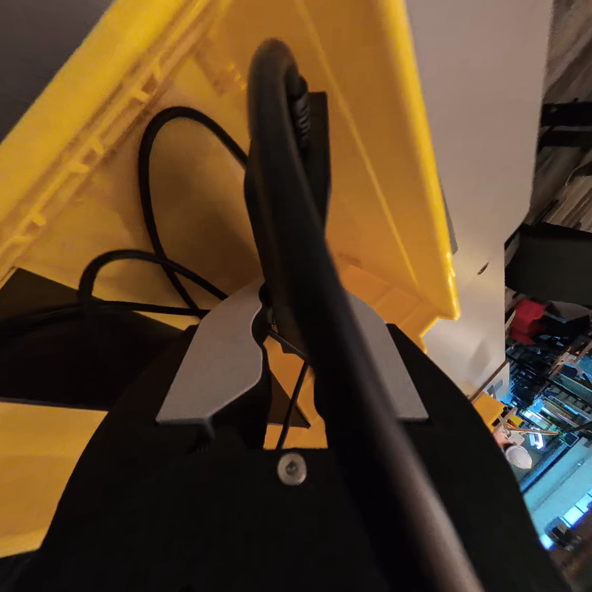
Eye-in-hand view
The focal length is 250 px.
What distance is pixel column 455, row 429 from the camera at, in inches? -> I'd say 2.4 inches.
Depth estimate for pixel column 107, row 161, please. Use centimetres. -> That's 11.8 centimetres.
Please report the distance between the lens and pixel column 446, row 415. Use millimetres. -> 64 millimetres, roughly.
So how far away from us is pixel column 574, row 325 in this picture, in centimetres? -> Pixel column 574, row 325 sits about 348.0 centimetres away.
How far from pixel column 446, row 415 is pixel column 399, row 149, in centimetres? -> 9.3 centimetres or so.
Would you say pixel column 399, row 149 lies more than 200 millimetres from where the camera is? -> No.
